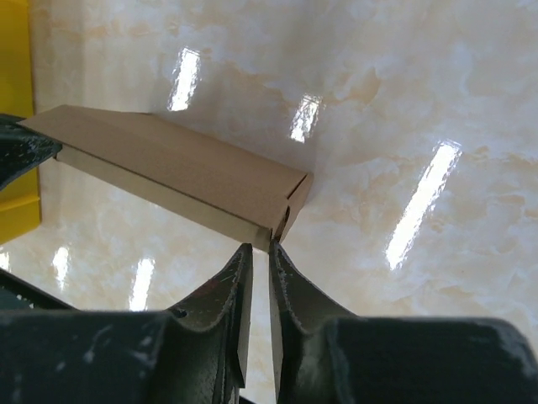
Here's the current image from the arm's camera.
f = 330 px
1. The distance from the gripper fingertips to the box near (244, 195) is what? Use cm. Just the number.
2.6
2. Could you tell me how far to the left or right the yellow plastic tray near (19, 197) is from the fingers? Use cm. Just the number. Use signs: + is right.
-20.3
3. Tool tip moves 4 cm along its heading. Still short of the yellow plastic tray afterwards? (yes/no)
yes
